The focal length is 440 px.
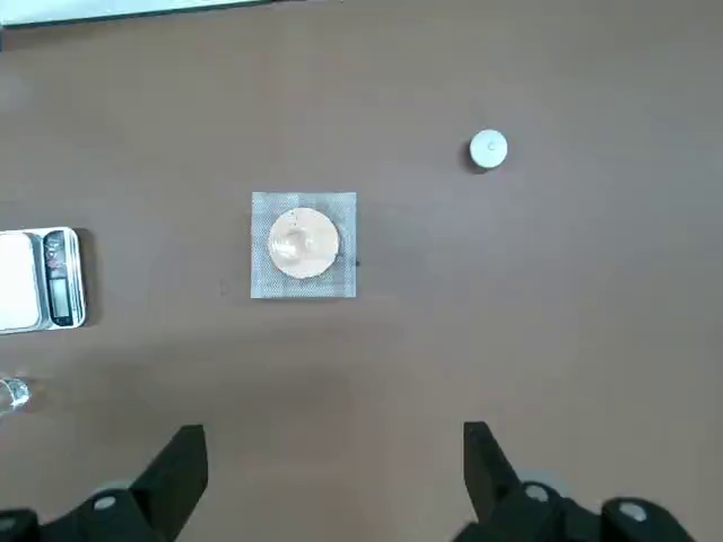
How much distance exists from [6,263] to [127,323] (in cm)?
18.1

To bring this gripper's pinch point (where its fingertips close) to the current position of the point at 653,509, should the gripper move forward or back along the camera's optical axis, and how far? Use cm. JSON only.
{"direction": "back", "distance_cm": 6.6}

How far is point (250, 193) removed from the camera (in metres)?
0.646

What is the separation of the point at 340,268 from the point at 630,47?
53.3cm

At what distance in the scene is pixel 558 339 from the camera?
0.644 meters

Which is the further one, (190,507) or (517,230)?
(517,230)

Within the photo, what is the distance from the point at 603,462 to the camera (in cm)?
64.8

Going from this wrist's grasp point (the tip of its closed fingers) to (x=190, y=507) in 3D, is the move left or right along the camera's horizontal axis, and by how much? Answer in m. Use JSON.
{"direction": "left", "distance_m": 0.041}

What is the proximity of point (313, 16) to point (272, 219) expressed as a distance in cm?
33.4

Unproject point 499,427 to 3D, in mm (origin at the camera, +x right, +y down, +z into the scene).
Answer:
(204, 231, 650)

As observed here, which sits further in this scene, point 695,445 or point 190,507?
point 695,445

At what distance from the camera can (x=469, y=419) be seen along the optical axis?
2.135ft

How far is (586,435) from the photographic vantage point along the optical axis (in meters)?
0.647

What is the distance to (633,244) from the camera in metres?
0.637

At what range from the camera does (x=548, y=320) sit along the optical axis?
64.3 centimetres

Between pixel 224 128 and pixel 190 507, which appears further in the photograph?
pixel 224 128

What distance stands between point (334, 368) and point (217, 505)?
279mm

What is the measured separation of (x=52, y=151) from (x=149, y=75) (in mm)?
186

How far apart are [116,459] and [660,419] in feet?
2.693

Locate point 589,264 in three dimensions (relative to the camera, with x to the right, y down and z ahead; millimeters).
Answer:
(332, -12, 639)

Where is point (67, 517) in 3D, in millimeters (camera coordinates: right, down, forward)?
(-66, 55, 97)

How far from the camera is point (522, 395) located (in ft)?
2.125

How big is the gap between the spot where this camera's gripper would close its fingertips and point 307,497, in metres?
0.585

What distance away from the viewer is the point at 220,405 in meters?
0.658

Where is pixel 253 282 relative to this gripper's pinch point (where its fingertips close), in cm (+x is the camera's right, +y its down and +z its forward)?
(-12.2, -4.3, 36.9)
